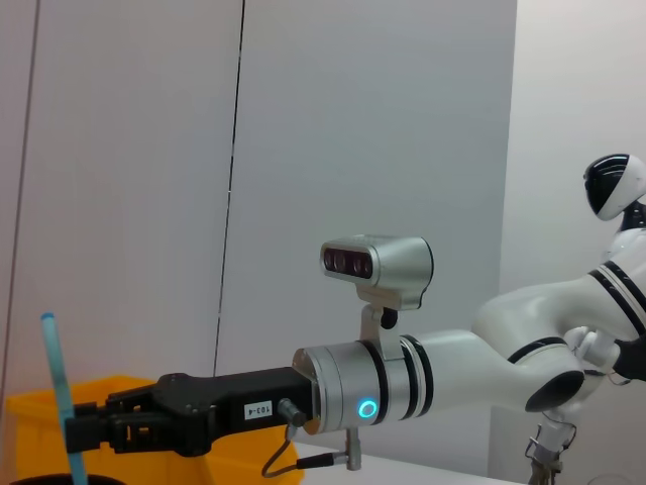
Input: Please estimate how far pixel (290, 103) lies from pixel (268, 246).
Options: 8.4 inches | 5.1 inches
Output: 8.4 inches
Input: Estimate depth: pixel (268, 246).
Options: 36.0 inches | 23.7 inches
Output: 36.0 inches
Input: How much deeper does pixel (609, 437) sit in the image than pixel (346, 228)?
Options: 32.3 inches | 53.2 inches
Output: 53.2 inches
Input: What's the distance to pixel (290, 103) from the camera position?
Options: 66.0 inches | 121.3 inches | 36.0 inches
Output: 36.0 inches
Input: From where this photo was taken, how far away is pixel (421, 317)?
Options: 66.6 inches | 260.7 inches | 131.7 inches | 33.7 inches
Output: 33.7 inches
